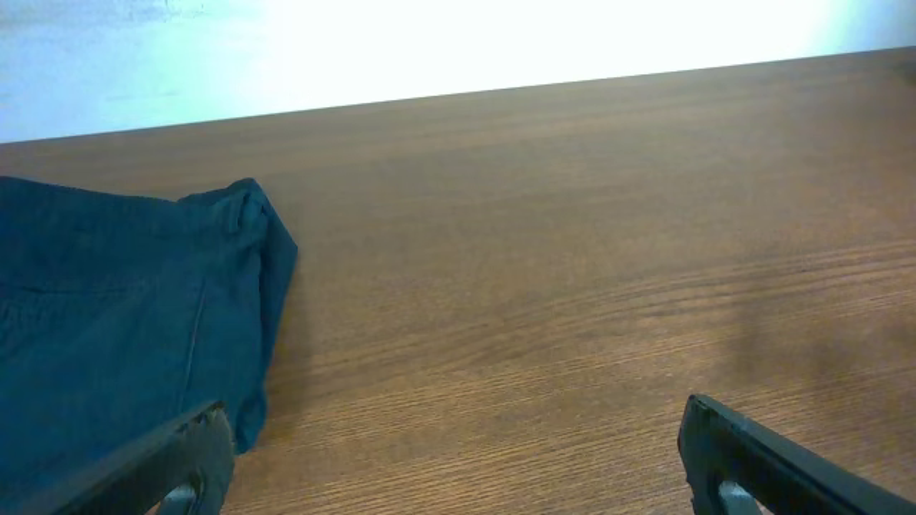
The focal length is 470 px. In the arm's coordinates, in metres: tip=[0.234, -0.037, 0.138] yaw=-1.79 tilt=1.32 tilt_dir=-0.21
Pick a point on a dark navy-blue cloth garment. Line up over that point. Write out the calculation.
Dark navy-blue cloth garment: at (145, 279)
Spot straight below the gripper: below the image
Error right in the image: about -0.198 m
Error up in the image: about 0.160 m
Image right, in the arm's axes = (cos(yaw), sin(yaw)) = (cos(-1.79), sin(-1.79)) = (-0.217, -0.976)
Image up, in the arm's axes = (-sin(yaw), cos(yaw)) = (0.976, -0.217)
Move = error right * image right + error up * image up = -0.198 * (-0.217, -0.976) + 0.160 * (0.976, -0.217) = (0.199, 0.159) m
Goal = tip + move = (0.234, -0.037) + (0.199, 0.159) = (0.433, 0.122) m
Length of the move = sqrt(0.199^2 + 0.159^2) = 0.255 m
Lined up already (within 0.02 m)? 0.255 >= 0.02, so no
